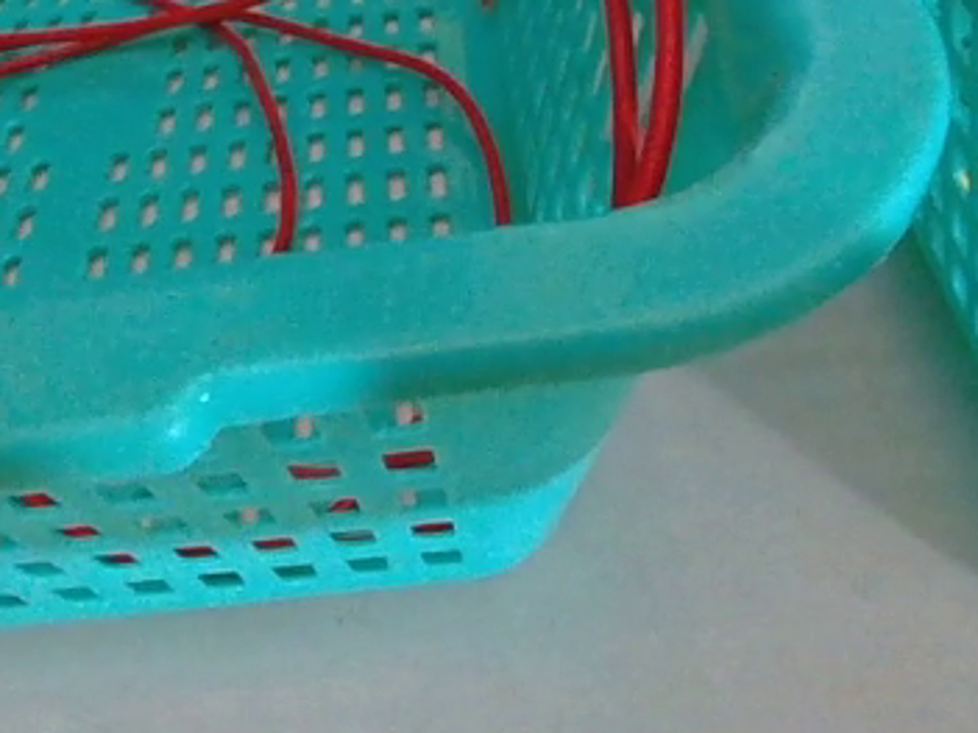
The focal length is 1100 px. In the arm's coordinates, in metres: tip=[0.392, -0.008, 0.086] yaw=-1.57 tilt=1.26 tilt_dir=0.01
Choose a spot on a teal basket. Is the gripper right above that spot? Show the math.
Teal basket: pixel (93, 408)
Where the gripper would land: (507, 646)
Offset right in the image ~ -0.026 m
Offset up in the image ~ 0.000 m
Image right, in the arm's axes = (cos(yaw), sin(yaw)) = (cos(-1.57), sin(-1.57)) = (0.001, -1.000)
Image up, in the arm's axes = (-sin(yaw), cos(yaw)) = (1.000, 0.001)
Move = offset right * image right + offset up * image up = -0.026 * (0.001, -1.000) + 0.000 * (1.000, 0.001) = (0.000, 0.026) m
Goal = tip + move = (0.392, -0.008) + (0.000, 0.026) = (0.392, 0.018) m
Distance to move = sqrt(0.000**2 + 0.026**2) = 0.026 m
Lined up (within 0.02 m)? 0.026 >= 0.02, so no
